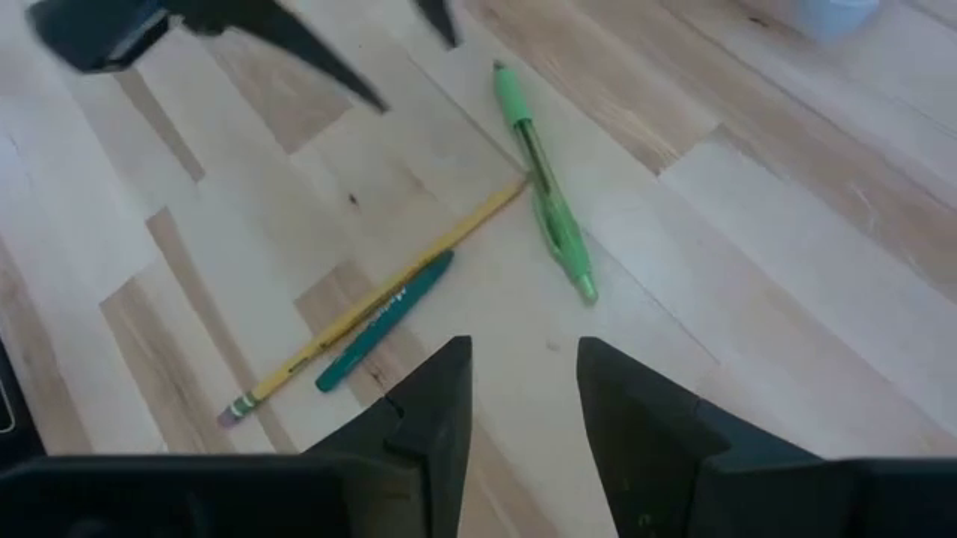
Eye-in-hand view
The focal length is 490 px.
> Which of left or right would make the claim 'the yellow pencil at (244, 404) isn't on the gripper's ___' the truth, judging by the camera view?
right
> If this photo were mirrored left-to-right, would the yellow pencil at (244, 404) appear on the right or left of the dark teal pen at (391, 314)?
right
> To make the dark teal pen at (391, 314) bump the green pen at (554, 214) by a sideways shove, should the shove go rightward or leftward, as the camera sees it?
rightward
